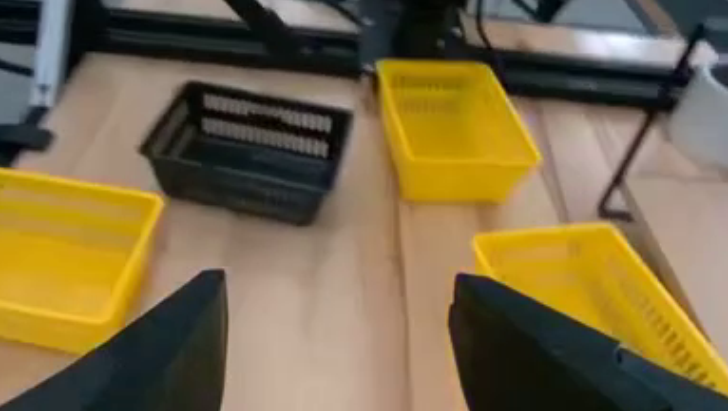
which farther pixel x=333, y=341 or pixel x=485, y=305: pixel x=333, y=341
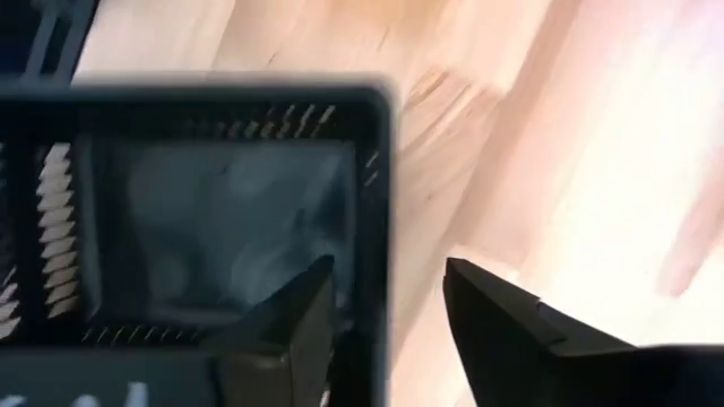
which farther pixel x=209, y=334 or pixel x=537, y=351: pixel x=209, y=334
